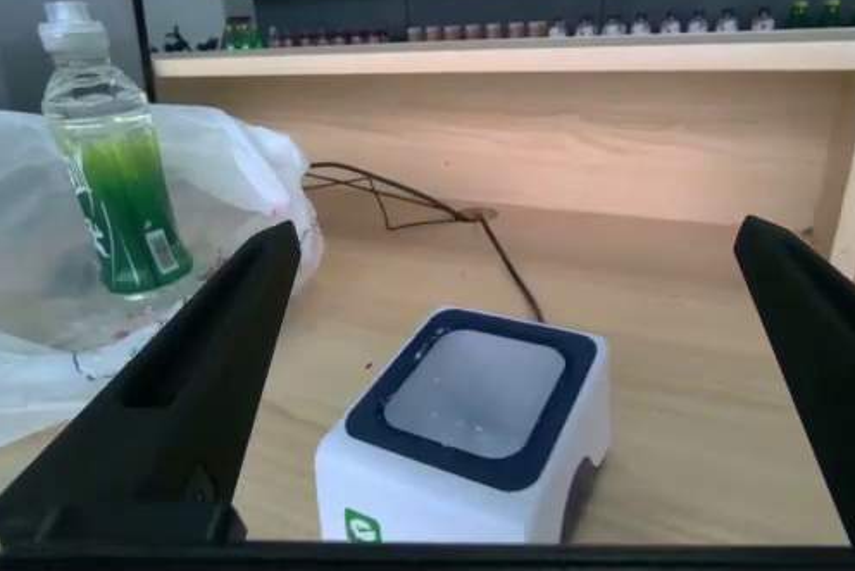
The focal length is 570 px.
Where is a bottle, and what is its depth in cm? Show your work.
Pixel: (118, 183)
Edge pixels: (59, 2), (158, 287)
Size in the image = √((158 - 59)² + (287 - 2)²) = 302 px
Actual size ≈ 22.6 cm
Distance from the camera = focal length × actual size / size in the image = 570 × 22.6 / 302 = 42.7 cm
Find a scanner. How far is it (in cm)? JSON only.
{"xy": [469, 433], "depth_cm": 22.7}
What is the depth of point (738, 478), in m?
0.275
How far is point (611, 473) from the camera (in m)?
0.286
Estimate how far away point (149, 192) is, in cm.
46.2
